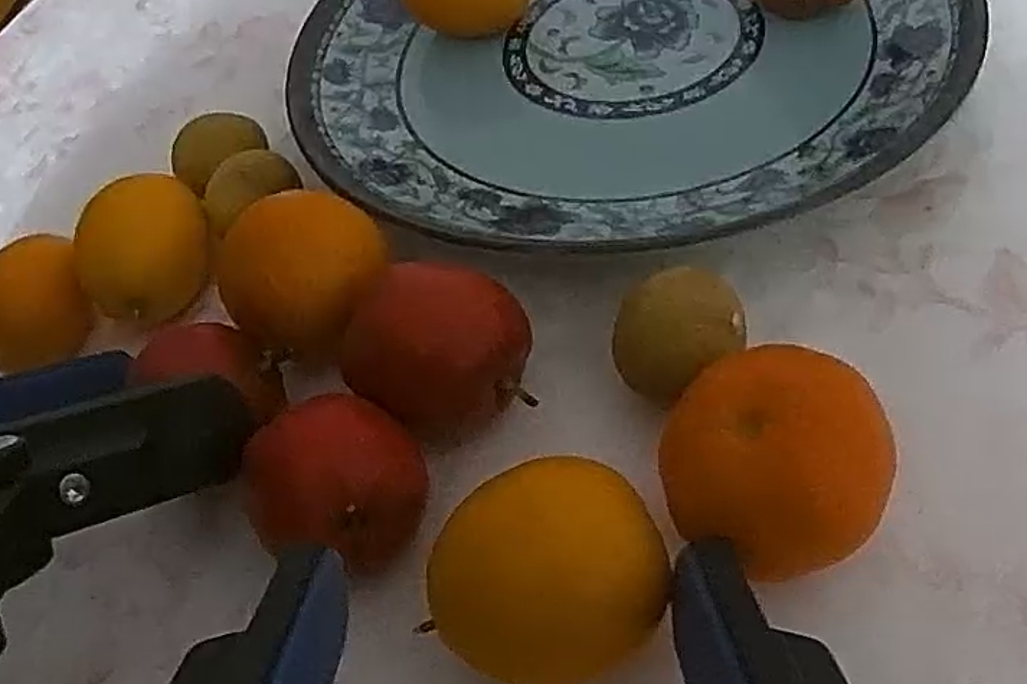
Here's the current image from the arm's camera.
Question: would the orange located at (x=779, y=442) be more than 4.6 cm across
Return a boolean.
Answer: False

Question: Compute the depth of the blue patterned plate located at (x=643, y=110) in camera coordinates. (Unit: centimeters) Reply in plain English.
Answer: The depth of the blue patterned plate located at (x=643, y=110) is 20.0 cm.

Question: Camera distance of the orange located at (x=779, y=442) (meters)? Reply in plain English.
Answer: The distance between the lens and the orange located at (x=779, y=442) is 0.118 m.

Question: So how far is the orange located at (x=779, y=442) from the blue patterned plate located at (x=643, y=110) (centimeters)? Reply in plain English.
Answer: A straight line from the orange located at (x=779, y=442) to the blue patterned plate located at (x=643, y=110) would be 10.6 cm long.

